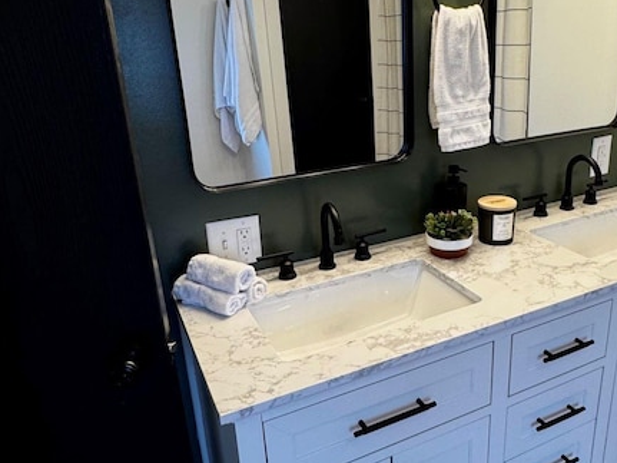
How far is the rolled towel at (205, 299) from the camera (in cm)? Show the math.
Edge pixels: (173, 285), (245, 307)
Physical span ~ 17.1 cm
Span in the image = sqrt((245 - 173)**2 + (307 - 285)**2) = 75 px
Focal length ~ 560 px
Depth = focal length * physical span / span in the image = 560 * 17.1 / 75 = 127.7 cm
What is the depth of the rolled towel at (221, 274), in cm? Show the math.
Edge pixels: (187, 264), (255, 282)
Physical span ~ 16.3 cm
Span in the image = sqrt((255 - 187)**2 + (282 - 264)**2) = 70 px
Depth = focal length * physical span / span in the image = 560 * 16.3 / 70 = 130.4 cm
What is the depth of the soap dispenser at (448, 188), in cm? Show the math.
Edge pixels: (450, 165), (450, 211)
Physical span ~ 13.8 cm
Span in the image = 211 - 165 = 46 px
Depth = focal length * physical span / span in the image = 560 * 13.8 / 46 = 168.0 cm
